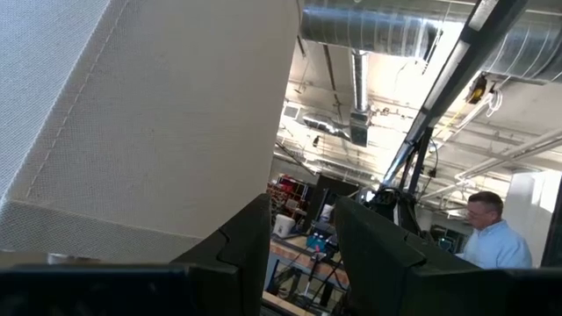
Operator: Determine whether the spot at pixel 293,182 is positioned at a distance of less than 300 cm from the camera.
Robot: no
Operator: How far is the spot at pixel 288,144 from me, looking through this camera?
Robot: The spot at pixel 288,144 sits about 546 cm away.
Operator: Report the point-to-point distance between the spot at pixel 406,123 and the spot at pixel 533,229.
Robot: Roughly 214 cm in a straight line.
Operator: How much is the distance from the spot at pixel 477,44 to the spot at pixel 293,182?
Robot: Around 356 cm, point to point.
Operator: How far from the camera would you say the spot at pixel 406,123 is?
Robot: 442 cm.
